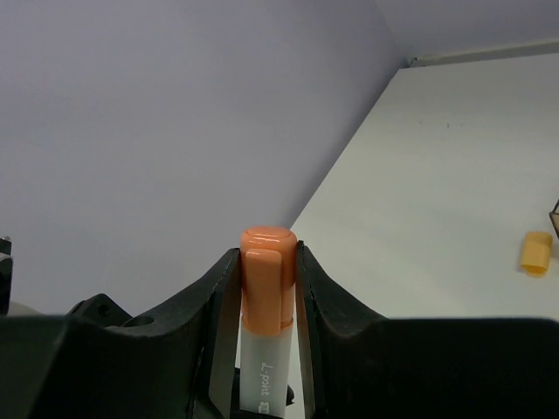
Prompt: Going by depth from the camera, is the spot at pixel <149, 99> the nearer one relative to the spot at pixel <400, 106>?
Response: yes

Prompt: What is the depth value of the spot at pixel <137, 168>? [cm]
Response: I'd estimate 50.2 cm.

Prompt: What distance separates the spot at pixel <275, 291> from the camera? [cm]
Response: Its depth is about 14.2 cm.

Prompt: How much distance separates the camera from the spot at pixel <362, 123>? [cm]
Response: Its depth is about 67.0 cm.

